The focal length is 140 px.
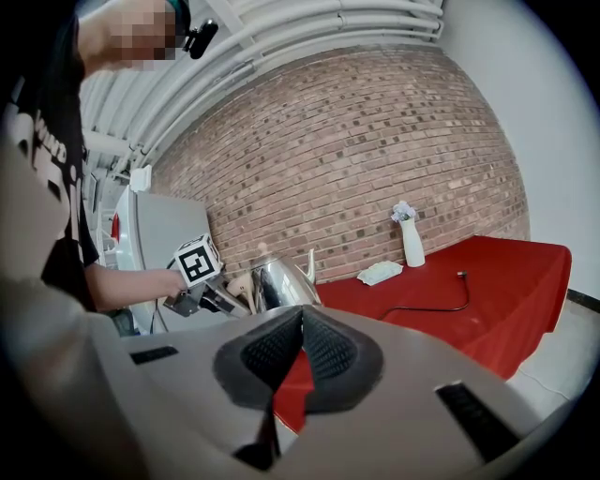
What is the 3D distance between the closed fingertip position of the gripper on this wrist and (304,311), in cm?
1.3

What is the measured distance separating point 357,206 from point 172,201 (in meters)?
1.111

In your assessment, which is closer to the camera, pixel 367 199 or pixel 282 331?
pixel 282 331

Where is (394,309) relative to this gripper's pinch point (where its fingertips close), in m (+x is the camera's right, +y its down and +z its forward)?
(0.299, 0.176, 0.262)

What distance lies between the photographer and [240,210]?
939 mm

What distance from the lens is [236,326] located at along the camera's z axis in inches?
2.79

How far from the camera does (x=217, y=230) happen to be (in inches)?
39.65

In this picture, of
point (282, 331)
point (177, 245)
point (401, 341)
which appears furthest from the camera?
point (177, 245)

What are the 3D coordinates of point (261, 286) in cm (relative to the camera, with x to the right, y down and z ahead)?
(-8.2, 10.1, 27.3)

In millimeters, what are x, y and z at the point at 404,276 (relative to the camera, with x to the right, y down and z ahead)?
(468, 178, 547)

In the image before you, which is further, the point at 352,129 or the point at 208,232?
the point at 208,232

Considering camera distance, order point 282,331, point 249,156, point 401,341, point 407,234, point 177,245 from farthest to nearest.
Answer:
1. point 249,156
2. point 177,245
3. point 407,234
4. point 282,331
5. point 401,341

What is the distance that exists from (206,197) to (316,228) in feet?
3.064

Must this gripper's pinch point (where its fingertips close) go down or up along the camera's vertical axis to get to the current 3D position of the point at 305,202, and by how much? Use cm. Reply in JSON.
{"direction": "up", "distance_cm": 25.3}

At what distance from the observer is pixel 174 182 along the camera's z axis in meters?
1.151

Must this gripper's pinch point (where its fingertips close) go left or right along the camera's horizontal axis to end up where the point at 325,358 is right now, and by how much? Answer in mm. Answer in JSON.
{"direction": "right", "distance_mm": 22}

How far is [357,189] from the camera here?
0.738m

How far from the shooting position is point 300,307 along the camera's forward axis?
101mm

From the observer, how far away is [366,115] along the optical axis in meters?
0.676

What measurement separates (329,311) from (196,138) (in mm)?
1755

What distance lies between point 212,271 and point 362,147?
91.3cm

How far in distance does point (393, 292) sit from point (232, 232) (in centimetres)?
102.4

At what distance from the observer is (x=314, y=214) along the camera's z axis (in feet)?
2.660

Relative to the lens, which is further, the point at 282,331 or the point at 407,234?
the point at 407,234

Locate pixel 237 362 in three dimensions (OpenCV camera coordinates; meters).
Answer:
(-0.025, 0.050, 0.042)

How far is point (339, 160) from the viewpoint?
0.748m

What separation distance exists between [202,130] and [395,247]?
73.88 inches
